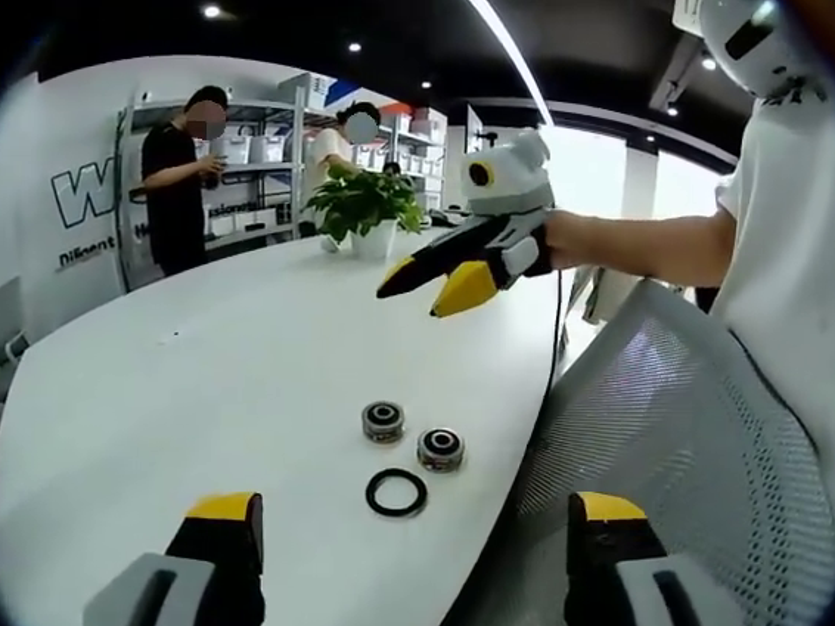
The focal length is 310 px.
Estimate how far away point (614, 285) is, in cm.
83.1
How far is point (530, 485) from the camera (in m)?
0.276
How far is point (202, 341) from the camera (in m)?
0.429
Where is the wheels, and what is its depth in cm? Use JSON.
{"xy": [384, 421], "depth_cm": 28.5}
